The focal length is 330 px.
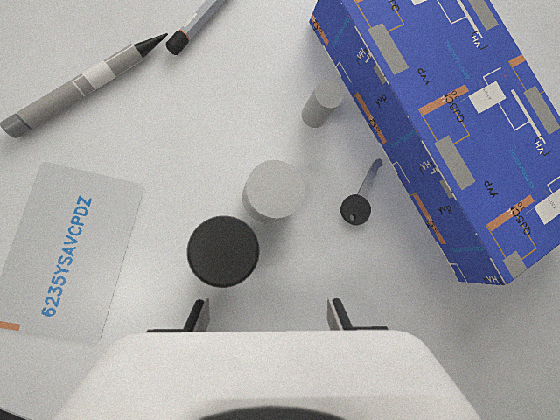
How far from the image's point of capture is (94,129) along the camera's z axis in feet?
0.60

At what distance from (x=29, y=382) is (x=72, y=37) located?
7.36 inches

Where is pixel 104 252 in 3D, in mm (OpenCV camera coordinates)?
(-94, 23, 175)

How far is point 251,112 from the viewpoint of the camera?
20.4cm

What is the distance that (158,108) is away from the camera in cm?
19.3

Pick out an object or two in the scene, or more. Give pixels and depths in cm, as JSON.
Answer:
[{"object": "key", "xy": [360, 199], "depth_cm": 20.6}, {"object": "box", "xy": [455, 124], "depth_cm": 18.8}, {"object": "card", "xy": [67, 253], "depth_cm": 17.2}, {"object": "pen", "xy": [78, 87], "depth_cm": 17.7}, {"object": "cylinder", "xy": [222, 251], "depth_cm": 11.9}, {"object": "cap", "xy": [322, 103], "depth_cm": 18.3}]

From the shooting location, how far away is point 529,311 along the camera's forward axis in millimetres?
222

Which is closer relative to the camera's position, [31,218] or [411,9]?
[31,218]

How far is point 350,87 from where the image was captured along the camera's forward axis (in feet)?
0.71

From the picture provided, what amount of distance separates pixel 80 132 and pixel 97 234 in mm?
58

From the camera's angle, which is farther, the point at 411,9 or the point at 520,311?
the point at 520,311

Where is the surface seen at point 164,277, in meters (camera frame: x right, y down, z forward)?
(-0.064, 0.037, 0.180)

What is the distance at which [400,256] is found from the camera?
0.688 ft

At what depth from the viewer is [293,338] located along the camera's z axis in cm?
8.7

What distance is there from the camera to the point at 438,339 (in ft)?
0.68

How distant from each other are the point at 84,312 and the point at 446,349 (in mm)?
212

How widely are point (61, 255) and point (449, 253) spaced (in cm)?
22.5

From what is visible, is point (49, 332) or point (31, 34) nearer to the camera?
point (49, 332)
